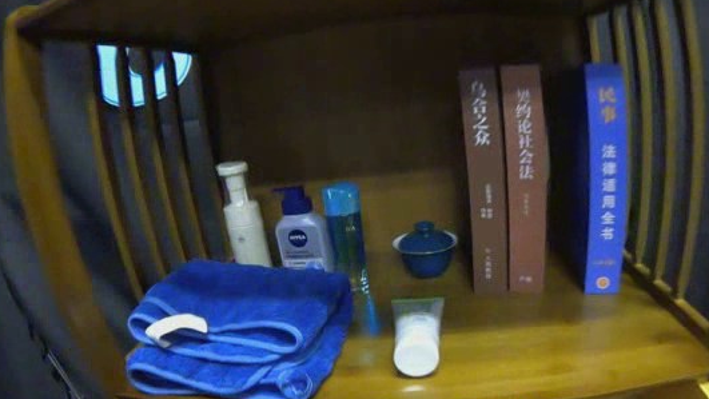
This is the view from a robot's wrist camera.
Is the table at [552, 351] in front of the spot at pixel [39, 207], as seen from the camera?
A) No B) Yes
A
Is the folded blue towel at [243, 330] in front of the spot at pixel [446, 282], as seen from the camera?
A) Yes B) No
A
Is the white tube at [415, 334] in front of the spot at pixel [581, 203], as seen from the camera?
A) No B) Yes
B
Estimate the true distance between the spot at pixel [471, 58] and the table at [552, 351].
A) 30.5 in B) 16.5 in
B
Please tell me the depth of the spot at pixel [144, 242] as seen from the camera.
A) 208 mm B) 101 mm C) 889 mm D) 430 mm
D
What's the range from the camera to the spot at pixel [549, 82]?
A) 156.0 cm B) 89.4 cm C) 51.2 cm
C
